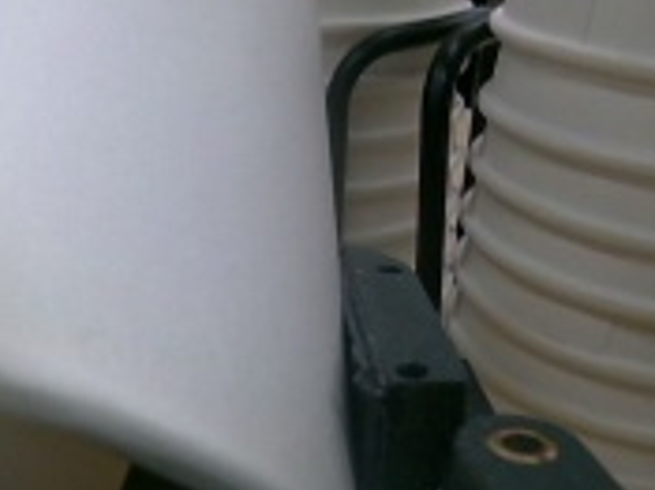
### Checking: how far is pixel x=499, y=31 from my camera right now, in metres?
0.176 metres.

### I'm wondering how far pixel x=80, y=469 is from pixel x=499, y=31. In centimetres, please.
12.1 centimetres

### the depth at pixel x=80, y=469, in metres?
The depth is 0.122 metres.

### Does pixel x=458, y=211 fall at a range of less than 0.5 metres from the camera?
Yes

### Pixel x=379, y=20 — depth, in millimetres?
About 206 millimetres from the camera.

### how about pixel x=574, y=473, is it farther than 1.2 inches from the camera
Yes

